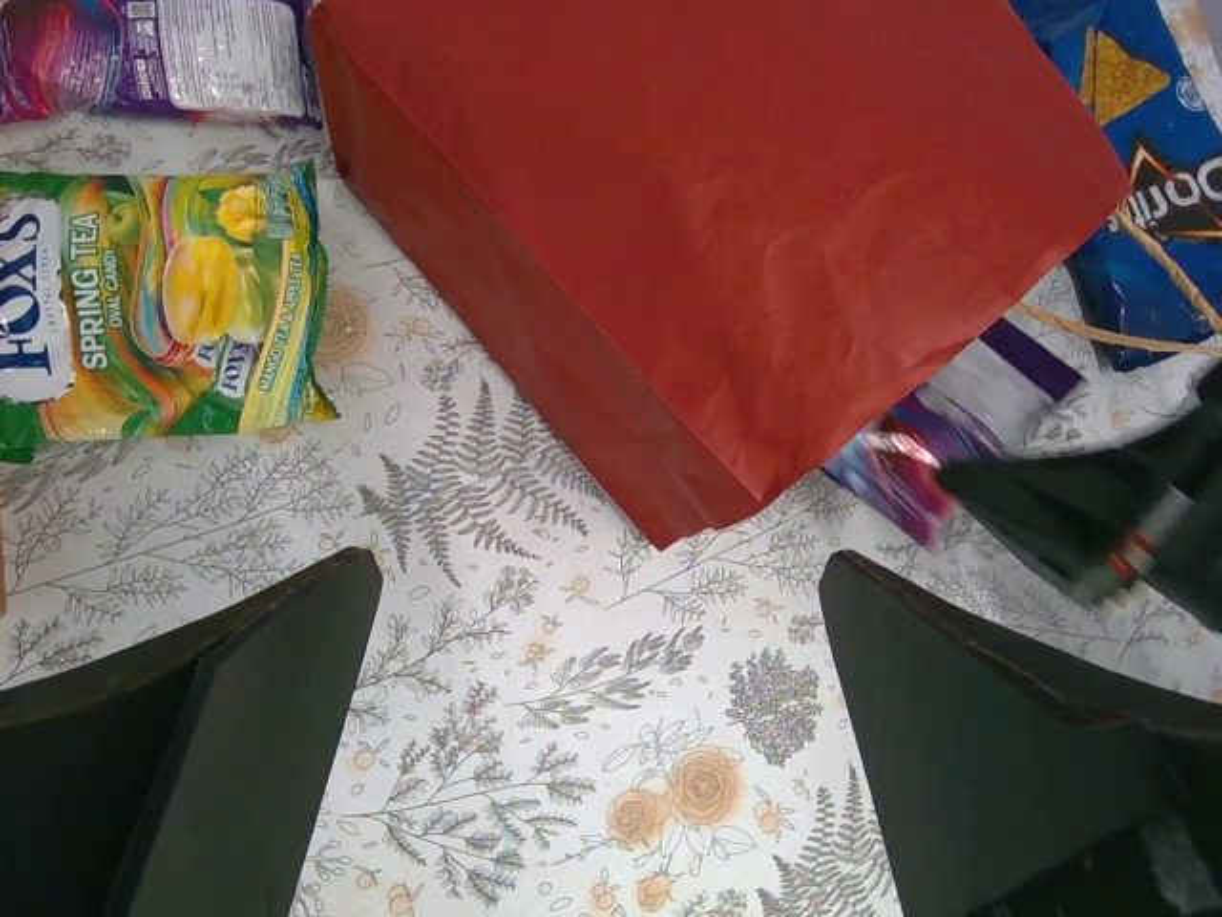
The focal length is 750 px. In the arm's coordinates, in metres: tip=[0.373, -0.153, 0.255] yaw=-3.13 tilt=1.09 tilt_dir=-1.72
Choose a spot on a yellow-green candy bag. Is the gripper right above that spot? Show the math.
Yellow-green candy bag: at (153, 306)
Going straight down, the gripper lands at: (464, 592)
Gap right in the picture: about -0.147 m
Gap up in the picture: about 0.125 m
Picture right, in the arm's axes = (cos(yaw), sin(yaw)) = (cos(-3.13), sin(-3.13)) = (-1.000, -0.012)
Picture up, in the arm's axes = (-sin(yaw), cos(yaw)) = (0.012, -1.000)
Move = gap right * picture right + gap up * picture up = -0.147 * (-1.000, -0.012) + 0.125 * (0.012, -1.000) = (0.148, -0.123) m
Goal = tip + move = (0.373, -0.153) + (0.148, -0.123) = (0.521, -0.276) m
Length of the move = sqrt(0.148^2 + (-0.123)^2) = 0.192 m
Lined up (within 0.02 m)? 0.192 >= 0.02, so no
